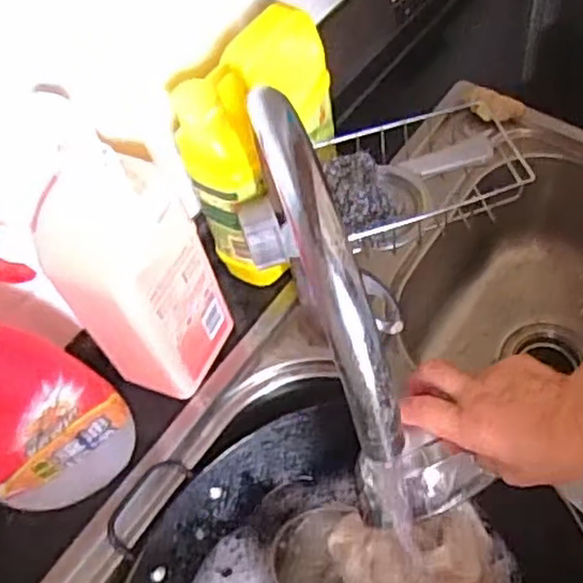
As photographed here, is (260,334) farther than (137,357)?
Yes

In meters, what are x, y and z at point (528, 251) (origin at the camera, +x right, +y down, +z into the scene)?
(0.287, -0.048, 0.819)

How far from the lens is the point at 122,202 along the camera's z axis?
48.3cm

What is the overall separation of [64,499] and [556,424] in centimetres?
37.3

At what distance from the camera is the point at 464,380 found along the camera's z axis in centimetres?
47.0

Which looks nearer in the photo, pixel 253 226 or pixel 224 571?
pixel 253 226

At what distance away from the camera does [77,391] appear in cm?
51.4

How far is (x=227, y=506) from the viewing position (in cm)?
61.3

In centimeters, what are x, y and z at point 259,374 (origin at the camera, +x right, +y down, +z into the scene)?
(-2.1, 6.9, 63.4)

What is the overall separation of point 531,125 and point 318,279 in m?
0.498

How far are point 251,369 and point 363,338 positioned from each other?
0.317m

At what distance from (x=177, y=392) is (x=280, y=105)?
301 millimetres

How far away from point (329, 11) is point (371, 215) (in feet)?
0.842

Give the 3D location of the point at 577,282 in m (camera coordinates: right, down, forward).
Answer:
(0.335, -0.010, 0.789)

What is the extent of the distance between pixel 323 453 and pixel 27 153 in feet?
1.072

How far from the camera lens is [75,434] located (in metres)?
0.535

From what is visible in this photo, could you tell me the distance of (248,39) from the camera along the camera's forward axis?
21.59 inches

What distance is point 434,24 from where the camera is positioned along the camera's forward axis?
0.838 meters

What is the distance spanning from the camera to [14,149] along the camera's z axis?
50.3cm

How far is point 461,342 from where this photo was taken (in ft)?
2.591
